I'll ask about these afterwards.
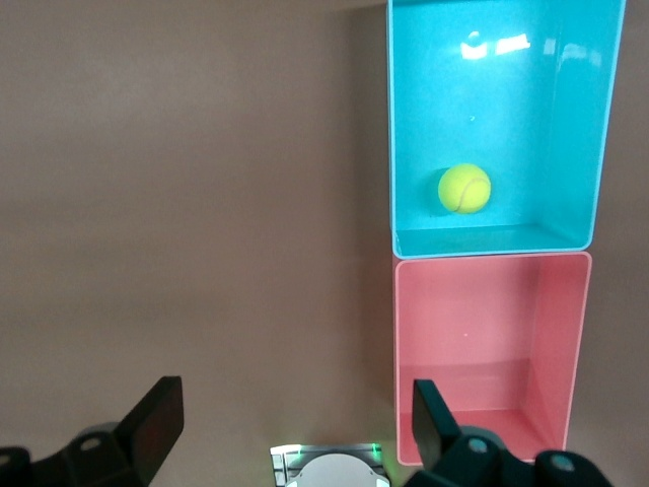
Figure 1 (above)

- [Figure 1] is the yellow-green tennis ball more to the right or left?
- Right.
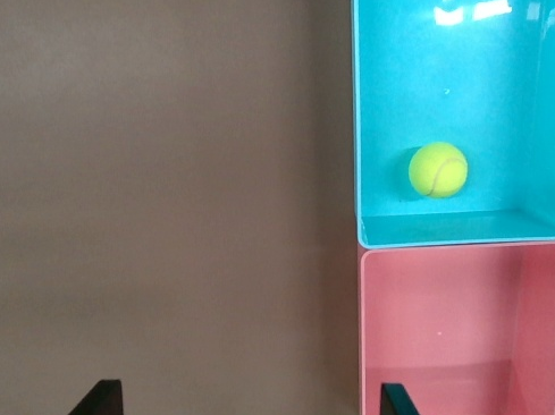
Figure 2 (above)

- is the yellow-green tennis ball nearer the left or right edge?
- Right.
